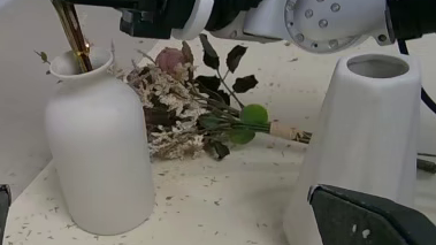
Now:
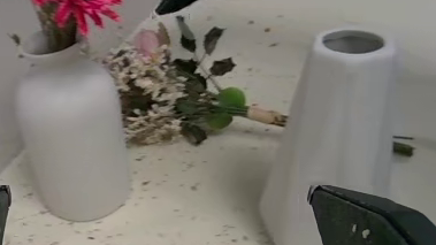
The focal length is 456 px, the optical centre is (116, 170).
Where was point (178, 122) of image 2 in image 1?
[201, 138]
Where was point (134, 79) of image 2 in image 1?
[158, 96]
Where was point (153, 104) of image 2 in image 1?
[177, 120]
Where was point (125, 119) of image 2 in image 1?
[150, 134]
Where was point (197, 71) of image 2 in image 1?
[220, 88]
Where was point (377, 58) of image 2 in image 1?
[402, 82]
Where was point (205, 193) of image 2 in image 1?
[228, 209]
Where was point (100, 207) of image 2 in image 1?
[125, 222]
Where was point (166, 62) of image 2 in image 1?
[189, 80]
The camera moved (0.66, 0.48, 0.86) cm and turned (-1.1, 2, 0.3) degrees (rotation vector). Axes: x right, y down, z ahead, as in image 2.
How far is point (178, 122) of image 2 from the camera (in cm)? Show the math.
In image 1: (201, 138)
Lens distortion: small
With the camera's turn undone = (201, 138) rotated by (1.1, -2, -0.3) degrees = (185, 129)
Disparity in x = 185 - 178 = 7 px, too small to triangulate
Depth ≈ 39.0 cm
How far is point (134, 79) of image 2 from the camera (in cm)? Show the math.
In image 1: (158, 96)
Lens distortion: small
With the camera's turn undone = (158, 96) rotated by (1.1, -2, -0.3) degrees = (142, 87)
Disparity in x = 142 - 134 = 8 px, too small to triangulate
Depth ≈ 37.3 cm
